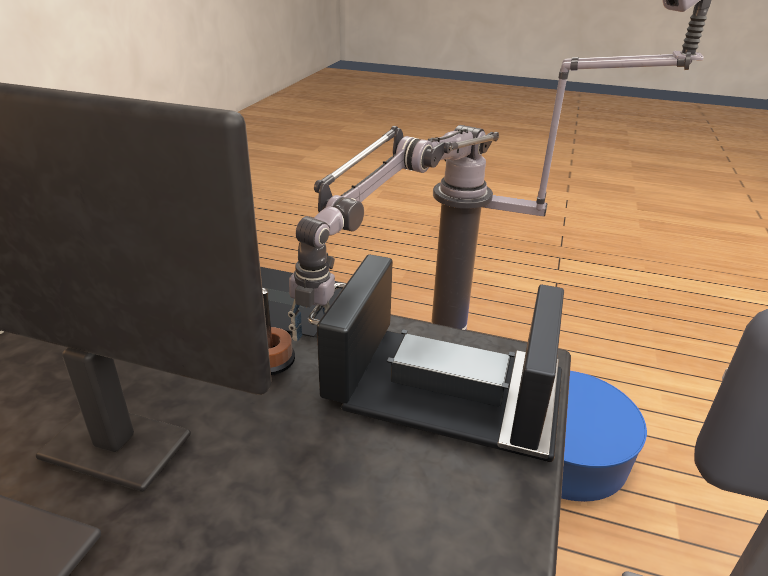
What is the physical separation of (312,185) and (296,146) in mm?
832

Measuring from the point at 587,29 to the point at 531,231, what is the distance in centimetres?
428.4

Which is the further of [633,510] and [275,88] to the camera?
[275,88]

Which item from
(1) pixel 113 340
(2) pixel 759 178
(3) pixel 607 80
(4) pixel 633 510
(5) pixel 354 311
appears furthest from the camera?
(3) pixel 607 80

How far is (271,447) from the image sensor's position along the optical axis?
41.06 inches

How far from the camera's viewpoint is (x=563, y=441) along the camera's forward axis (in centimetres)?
108.0

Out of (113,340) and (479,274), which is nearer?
(113,340)

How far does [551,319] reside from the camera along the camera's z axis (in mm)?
1055

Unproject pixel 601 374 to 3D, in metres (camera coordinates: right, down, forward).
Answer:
(0.888, 0.353, 2.380)

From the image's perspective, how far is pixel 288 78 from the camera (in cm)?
632.5

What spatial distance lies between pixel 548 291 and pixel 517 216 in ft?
8.569

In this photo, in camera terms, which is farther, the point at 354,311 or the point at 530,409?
the point at 354,311

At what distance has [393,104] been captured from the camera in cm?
582.9

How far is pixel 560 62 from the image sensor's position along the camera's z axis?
22.449 ft

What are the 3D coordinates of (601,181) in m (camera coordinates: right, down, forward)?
(1.566, -0.767, 4.197)

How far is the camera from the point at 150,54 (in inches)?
165.88

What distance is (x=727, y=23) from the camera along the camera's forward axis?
6167 mm

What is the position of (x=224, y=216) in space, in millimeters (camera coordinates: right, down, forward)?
(-185, -83, 677)

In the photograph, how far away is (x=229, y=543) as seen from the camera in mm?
881

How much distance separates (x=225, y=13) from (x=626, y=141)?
361.1 centimetres

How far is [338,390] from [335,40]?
23.310 ft

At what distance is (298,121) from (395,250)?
2540 mm

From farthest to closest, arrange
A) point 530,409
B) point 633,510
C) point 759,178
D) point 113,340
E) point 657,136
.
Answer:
1. point 657,136
2. point 759,178
3. point 633,510
4. point 530,409
5. point 113,340
